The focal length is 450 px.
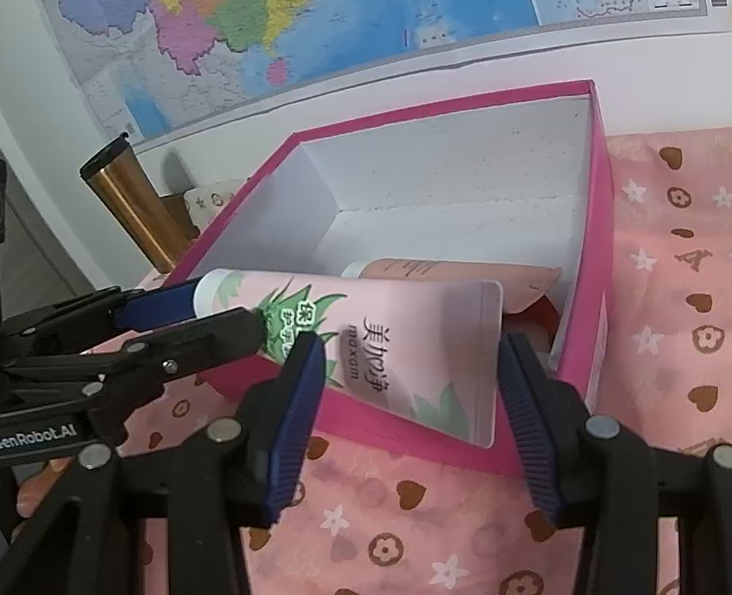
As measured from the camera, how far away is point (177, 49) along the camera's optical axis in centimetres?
46.1

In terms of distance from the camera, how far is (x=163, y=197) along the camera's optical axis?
69.7 centimetres

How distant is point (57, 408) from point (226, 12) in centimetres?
43.9

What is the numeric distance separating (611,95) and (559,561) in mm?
320

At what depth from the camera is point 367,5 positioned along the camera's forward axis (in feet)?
1.053

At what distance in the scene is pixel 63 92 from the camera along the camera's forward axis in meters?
0.689

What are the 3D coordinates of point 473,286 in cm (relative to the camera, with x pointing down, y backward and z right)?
(-0.3, -12.0, 2.9)

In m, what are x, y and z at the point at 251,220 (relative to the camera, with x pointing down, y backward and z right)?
(-0.067, -0.391, -0.104)

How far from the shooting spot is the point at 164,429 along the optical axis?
36.7cm

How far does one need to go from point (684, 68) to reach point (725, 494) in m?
0.320

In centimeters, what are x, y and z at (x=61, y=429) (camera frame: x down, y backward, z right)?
(4.4, -10.9, -9.3)

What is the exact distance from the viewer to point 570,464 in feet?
0.232

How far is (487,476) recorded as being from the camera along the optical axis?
230 millimetres

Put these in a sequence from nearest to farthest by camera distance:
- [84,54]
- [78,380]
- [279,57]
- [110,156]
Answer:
[78,380] → [279,57] → [110,156] → [84,54]

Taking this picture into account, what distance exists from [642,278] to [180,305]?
0.286m

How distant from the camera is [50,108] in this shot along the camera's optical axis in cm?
77.2

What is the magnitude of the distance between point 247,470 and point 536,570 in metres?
0.179

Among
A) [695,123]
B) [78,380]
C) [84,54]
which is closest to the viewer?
[78,380]

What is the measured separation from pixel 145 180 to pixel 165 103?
0.385 ft

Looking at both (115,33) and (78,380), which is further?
(115,33)

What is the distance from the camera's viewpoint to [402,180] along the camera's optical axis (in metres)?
0.411

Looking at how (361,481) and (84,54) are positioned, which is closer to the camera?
(361,481)

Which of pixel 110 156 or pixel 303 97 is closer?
pixel 303 97
